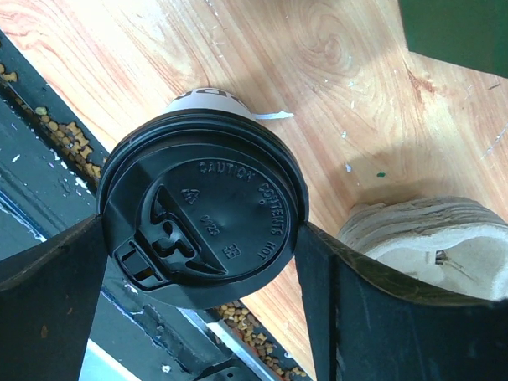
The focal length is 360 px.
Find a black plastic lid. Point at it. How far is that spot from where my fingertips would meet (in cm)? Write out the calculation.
Where the fingertips would meet: pixel (200, 224), depth ~ 14.9 cm
Black plastic lid: pixel (202, 193), depth ~ 13.0 cm
Ahead = object depth - fingertip depth = 13.0 - 14.9 = -1.9 cm
Right of the fingertips ~ 0.1 cm
Down from the fingertips ~ -1.3 cm
Distance = sqrt(ahead**2 + right**2 + down**2) = sqrt((-1.9)**2 + 0.1**2 + (-1.3)**2) = 2.3 cm
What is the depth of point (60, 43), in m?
0.230
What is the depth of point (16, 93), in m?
0.267
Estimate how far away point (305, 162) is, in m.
0.261
